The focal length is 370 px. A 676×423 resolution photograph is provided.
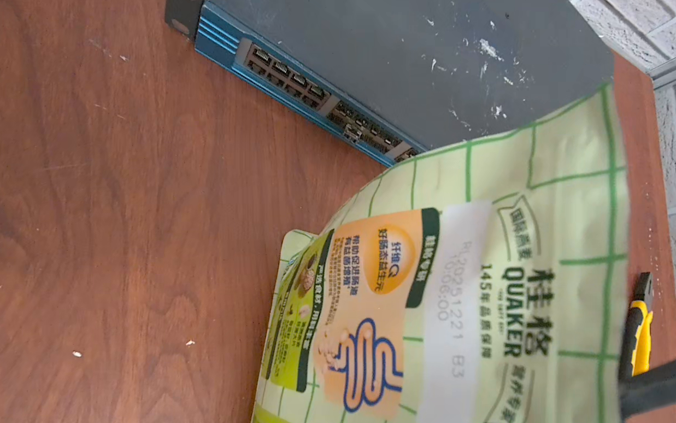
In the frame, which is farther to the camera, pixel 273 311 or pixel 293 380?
pixel 273 311

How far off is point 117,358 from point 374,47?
260 millimetres

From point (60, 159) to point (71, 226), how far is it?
0.036 m

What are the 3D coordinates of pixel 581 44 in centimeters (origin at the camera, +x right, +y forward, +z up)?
(29.6, 45.2, 18.7)

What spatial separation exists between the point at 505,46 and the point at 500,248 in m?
0.330

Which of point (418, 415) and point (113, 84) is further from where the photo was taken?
point (113, 84)

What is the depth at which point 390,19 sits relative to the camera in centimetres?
30.9

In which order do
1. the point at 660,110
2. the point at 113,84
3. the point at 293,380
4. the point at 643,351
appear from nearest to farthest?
the point at 293,380 < the point at 113,84 < the point at 643,351 < the point at 660,110

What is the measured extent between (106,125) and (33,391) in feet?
0.471

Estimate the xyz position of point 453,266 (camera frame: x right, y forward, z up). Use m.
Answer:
(0.039, 0.120, -0.018)

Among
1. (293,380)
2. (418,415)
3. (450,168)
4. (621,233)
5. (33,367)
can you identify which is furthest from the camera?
(33,367)

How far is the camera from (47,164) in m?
0.222

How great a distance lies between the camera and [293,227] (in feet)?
0.909

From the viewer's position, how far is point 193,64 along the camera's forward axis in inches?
10.73

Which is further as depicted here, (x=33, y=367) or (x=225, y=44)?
(x=225, y=44)

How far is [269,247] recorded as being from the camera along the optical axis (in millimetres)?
266

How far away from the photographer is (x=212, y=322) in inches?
9.38

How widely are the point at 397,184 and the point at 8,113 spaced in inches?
8.45

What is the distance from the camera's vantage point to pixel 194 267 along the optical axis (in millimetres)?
242

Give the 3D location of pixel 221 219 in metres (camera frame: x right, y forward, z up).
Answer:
(-0.078, 0.256, -0.007)

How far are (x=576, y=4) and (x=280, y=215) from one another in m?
0.589

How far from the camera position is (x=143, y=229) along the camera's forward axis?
234mm

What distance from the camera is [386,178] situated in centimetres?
16.5
